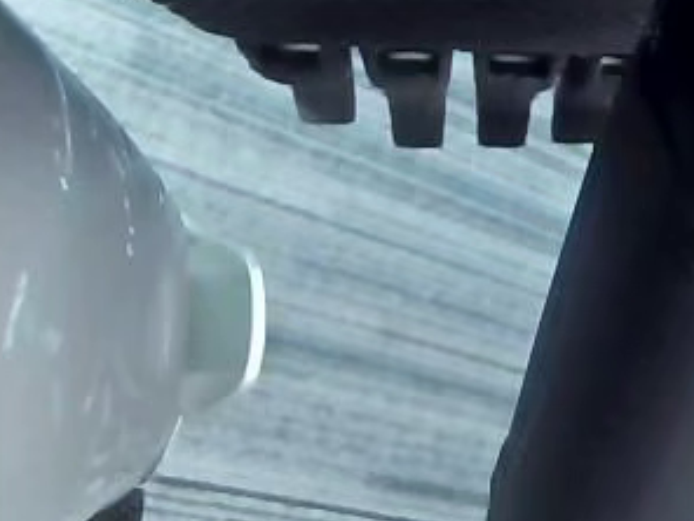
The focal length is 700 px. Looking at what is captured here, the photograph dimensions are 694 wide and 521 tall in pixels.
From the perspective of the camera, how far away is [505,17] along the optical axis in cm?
8.5

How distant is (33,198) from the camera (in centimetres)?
8.7

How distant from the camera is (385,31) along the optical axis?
3.80 inches

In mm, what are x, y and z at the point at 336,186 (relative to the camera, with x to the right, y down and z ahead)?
(-7, -54, 524)

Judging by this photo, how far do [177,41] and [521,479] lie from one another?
0.50 metres

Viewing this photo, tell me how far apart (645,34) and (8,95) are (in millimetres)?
66

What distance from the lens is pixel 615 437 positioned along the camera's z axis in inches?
1.72

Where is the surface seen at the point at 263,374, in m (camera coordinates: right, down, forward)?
(-0.052, 0.075, 0.495)

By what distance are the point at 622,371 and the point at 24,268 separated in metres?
0.07

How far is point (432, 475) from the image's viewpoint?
1.678 ft

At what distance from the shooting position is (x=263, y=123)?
1.704 feet

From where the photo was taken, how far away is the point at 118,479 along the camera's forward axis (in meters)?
0.13

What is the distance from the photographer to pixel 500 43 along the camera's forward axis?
0.310 ft

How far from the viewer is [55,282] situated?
9.3cm

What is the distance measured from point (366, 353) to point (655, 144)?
1.562ft

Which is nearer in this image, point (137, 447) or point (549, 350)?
point (549, 350)

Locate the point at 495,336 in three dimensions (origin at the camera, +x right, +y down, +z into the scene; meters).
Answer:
(0.114, 0.060, 0.538)

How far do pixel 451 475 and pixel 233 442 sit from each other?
0.15 metres

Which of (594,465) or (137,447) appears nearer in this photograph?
(594,465)

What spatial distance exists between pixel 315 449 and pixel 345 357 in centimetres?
6.3
